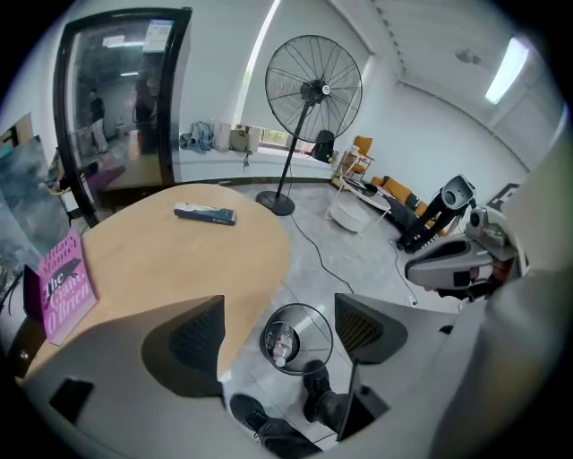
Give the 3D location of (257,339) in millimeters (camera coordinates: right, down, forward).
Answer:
(-118, 501, 523)

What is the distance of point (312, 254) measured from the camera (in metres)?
1.021

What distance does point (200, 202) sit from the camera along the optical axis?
0.397 m

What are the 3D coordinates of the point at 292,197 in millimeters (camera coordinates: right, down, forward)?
(111, -400, 1598)

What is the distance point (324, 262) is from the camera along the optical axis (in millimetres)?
998

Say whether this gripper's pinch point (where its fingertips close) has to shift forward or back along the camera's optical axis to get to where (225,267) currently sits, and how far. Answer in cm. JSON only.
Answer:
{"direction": "forward", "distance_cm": 16.3}

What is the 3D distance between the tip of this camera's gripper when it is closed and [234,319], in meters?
0.168

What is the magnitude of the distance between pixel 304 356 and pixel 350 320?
711 mm

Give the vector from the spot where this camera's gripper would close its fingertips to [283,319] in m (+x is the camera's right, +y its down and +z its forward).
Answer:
(-0.006, 0.401, 0.512)

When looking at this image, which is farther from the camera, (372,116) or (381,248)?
(372,116)

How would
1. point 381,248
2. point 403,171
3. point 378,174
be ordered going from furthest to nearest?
1. point 378,174
2. point 403,171
3. point 381,248

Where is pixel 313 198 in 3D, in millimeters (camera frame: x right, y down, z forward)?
(414, -436, 1772)

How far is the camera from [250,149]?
4.008ft

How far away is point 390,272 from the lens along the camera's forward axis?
3.782ft

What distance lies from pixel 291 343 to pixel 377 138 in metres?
3.619

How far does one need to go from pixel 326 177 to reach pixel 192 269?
8.444ft

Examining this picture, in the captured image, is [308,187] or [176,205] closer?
[176,205]

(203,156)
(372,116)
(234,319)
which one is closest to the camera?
(234,319)

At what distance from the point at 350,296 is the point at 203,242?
1.064ft

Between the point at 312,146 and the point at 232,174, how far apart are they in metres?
1.464

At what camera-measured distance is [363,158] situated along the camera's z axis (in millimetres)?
2086

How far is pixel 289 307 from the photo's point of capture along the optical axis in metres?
0.442

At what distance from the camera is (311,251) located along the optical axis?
103.9 cm

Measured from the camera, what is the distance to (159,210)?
320 mm

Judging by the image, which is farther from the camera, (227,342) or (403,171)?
(403,171)

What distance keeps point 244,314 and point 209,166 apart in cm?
131.4

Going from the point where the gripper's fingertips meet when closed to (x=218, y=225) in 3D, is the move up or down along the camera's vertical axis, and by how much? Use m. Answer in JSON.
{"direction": "up", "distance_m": 0.068}
